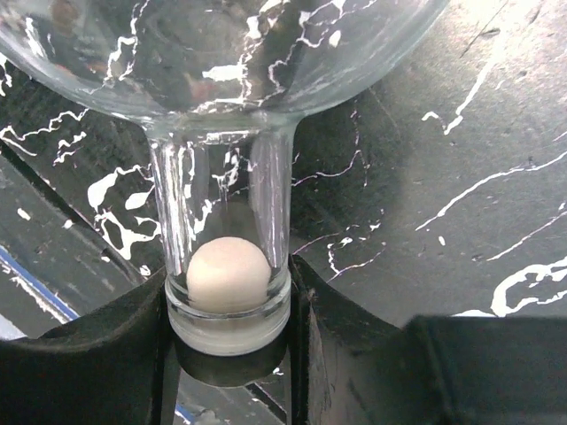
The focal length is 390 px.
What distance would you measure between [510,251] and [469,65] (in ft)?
0.235

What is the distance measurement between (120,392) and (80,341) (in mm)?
11

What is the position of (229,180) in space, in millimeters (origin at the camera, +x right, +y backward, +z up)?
(-13, -92, 8)

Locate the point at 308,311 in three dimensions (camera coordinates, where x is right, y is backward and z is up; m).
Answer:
(0.006, -0.089, -0.023)

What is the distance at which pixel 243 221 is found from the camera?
0.098 metres

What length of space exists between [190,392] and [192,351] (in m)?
0.165

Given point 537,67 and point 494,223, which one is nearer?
point 537,67

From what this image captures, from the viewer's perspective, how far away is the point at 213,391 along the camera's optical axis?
0.238 m

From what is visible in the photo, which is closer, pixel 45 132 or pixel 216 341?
pixel 216 341

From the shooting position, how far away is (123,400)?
6.4 cm

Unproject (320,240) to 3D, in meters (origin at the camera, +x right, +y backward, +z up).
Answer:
(0.015, -0.164, -0.012)

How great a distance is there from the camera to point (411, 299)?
169mm

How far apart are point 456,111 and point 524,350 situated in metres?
0.109

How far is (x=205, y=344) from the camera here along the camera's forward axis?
10.2 cm

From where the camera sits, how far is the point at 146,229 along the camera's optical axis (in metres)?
0.182

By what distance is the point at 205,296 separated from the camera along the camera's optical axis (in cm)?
9.9

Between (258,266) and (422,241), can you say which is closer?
(258,266)

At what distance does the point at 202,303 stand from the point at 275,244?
2.5cm

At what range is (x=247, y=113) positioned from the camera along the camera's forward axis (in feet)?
0.273

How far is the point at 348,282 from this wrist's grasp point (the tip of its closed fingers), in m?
0.054

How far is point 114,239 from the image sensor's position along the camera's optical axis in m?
0.190

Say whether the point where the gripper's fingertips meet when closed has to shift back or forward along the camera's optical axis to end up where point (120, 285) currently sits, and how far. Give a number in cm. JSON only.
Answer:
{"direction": "forward", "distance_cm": 6.3}

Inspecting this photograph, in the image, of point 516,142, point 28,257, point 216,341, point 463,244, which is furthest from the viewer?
point 28,257

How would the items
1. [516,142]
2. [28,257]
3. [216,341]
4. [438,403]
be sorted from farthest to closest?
1. [28,257]
2. [516,142]
3. [216,341]
4. [438,403]

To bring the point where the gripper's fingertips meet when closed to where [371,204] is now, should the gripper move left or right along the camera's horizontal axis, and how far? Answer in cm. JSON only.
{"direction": "right", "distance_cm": 5.2}

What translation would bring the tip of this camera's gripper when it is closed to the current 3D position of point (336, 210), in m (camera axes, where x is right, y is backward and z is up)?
(0.039, -0.007, 0.020)

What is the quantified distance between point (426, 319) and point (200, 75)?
61mm
